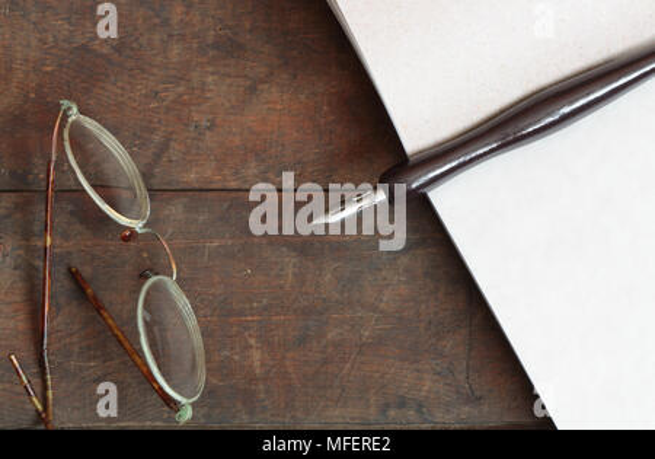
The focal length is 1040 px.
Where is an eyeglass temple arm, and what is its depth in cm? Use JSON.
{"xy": [122, 340], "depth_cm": 36.4}
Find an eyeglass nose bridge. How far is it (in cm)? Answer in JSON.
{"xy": [159, 238], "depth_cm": 36.5}
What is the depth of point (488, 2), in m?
0.352
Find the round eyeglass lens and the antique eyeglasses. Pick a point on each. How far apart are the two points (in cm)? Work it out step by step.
Round eyeglass lens: at (172, 338), depth ≈ 35.7 cm
Antique eyeglasses: at (156, 293), depth ≈ 35.5 cm
Gap in the image plane ≈ 1.6 cm
Depth gap = 35.7 − 35.5 = 0.2 cm
Straight-line distance = √(gap in the image plane² + depth gap²) = √(1.6² + 0.2²) = 1.6 cm
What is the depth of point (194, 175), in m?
0.366
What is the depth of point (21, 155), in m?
0.363
